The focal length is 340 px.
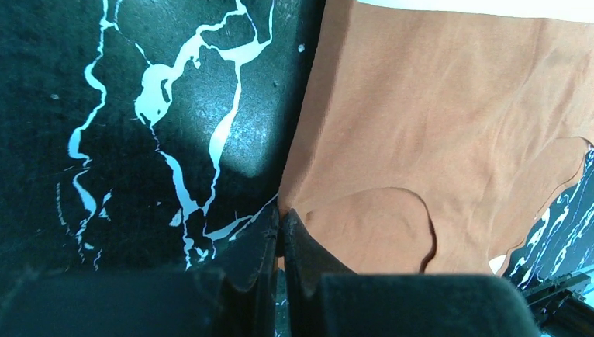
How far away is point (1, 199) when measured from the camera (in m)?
0.099

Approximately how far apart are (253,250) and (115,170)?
5.9 cm

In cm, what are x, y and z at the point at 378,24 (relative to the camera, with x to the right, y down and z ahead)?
(3.4, -6.1, 14.3)

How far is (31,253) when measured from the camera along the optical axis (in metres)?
0.109

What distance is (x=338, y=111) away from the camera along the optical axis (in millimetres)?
147

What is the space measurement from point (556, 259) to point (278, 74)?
1.484 feet

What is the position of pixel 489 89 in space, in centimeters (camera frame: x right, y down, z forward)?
(11.3, -4.6, 20.0)

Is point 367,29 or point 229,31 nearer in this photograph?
point 229,31

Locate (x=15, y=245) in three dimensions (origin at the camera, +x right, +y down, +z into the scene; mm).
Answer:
(-93, 25, 105)

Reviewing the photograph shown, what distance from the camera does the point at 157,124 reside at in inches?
4.52

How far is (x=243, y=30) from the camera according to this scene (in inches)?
4.64

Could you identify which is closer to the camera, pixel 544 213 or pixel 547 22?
pixel 547 22

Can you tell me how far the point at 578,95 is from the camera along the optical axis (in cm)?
26.3

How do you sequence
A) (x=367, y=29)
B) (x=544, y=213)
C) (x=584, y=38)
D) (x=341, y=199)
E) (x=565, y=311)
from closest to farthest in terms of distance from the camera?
(x=367, y=29) < (x=341, y=199) < (x=584, y=38) < (x=544, y=213) < (x=565, y=311)

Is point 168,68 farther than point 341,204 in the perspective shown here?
No

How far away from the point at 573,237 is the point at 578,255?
0.063 m

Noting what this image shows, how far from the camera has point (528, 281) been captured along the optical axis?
0.389 meters

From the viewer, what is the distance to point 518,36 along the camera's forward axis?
0.197 m

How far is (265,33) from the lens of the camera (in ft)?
0.403

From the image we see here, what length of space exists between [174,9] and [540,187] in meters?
0.324

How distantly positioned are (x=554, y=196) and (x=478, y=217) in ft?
0.408

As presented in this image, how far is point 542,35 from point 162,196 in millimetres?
236

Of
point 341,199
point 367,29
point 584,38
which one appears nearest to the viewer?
point 367,29
